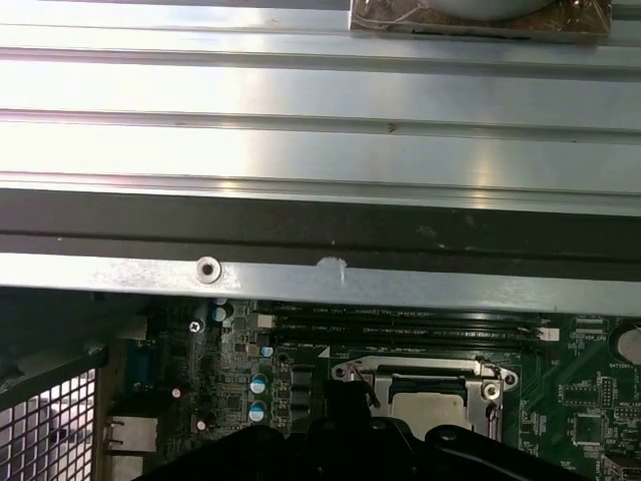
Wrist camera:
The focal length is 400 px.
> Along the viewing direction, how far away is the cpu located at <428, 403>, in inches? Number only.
8.3
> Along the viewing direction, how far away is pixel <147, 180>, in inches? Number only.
9.8
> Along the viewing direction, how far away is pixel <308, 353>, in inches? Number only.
8.7
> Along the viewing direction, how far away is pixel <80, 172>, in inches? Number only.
9.8
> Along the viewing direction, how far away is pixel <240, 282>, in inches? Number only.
2.9
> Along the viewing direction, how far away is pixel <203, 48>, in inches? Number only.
9.8
